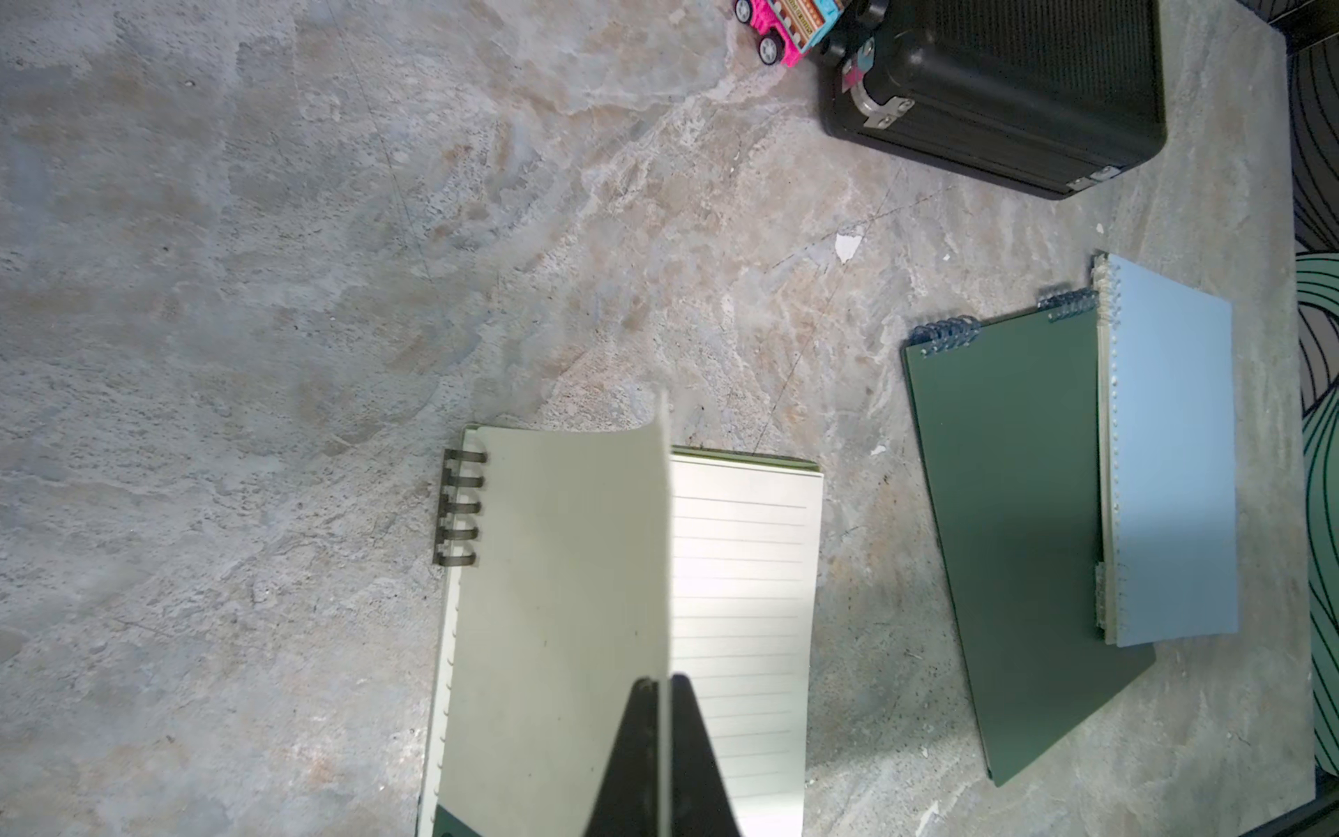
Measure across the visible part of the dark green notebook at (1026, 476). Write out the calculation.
Real size: about 26.5 cm
Edge pixels: (997, 321), (1073, 726)
Apparent size = sqrt((1073 - 997)^2 + (726 - 321)^2) = 412 px
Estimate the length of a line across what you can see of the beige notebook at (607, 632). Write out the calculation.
Real size: about 18.3 cm
Edge pixels: (442, 623), (809, 645)
Apparent size = sqrt((809 - 442)^2 + (645 - 623)^2) = 368 px
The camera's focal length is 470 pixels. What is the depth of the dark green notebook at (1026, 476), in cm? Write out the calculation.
Distance = focal length * real size / apparent size = 470 * 26.5 / 412 = 30.2 cm
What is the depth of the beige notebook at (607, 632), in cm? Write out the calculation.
Distance = focal length * real size / apparent size = 470 * 18.3 / 368 = 23.4 cm
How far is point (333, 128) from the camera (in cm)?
18.9
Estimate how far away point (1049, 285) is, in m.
0.334
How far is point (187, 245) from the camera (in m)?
0.172
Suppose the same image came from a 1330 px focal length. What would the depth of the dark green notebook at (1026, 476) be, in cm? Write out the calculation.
Distance = focal length * real size / apparent size = 1330 * 26.5 / 412 = 85.5 cm
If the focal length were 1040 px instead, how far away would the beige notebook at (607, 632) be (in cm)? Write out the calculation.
Distance = focal length * real size / apparent size = 1040 * 18.3 / 368 = 51.7 cm
